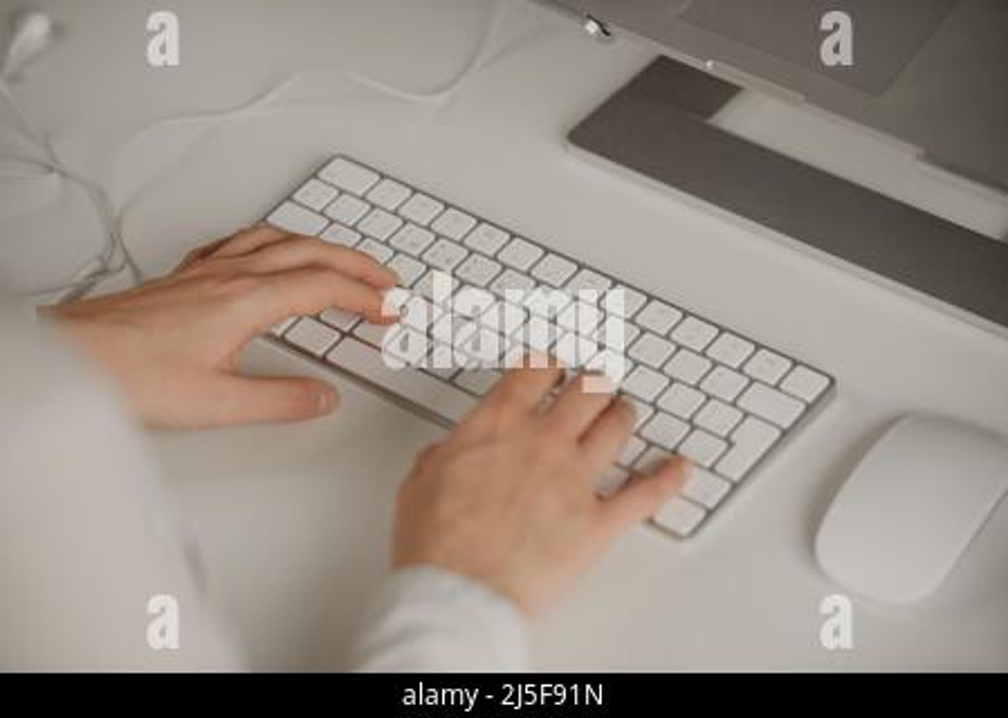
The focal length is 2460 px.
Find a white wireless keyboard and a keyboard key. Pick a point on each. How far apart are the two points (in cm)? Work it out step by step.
White wireless keyboard: pixel (663, 337), depth ≈ 119.4 cm
Keyboard key: pixel (402, 380), depth ≈ 118.7 cm
Offset across the image ≈ 12.8 cm
Depth offset = 119.4 - 118.7 = 0.7 cm
Total distance = √(offset across the image² + depth offset²) = √(12.8² + 0.7²) = 12.8 cm
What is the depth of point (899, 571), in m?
1.095
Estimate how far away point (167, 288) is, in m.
1.204
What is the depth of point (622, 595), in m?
1.107
